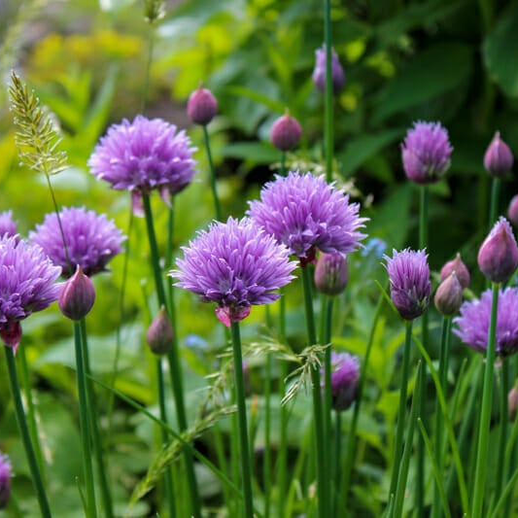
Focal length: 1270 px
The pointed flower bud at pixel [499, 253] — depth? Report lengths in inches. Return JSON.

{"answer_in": 13.7}

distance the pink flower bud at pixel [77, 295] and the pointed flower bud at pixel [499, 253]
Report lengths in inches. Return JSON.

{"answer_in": 4.6}

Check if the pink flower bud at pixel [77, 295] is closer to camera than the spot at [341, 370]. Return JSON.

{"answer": true}

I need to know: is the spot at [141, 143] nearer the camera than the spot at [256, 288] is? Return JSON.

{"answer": false}

